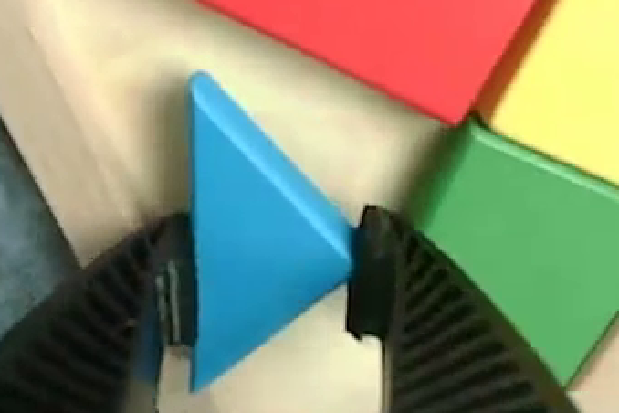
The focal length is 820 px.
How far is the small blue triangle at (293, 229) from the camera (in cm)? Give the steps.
Physical span ~ 2.3 cm
Endpoints: (191, 231), (351, 229)
Span in pixels = sqrt((351 - 191)**2 + (231 - 229)**2) = 160 px
Depth = focal length * physical span / span in pixels = 820 * 2.3 / 160 = 11.8 cm
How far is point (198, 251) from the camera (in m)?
0.114
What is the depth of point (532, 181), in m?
0.116
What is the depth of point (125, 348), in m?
0.094
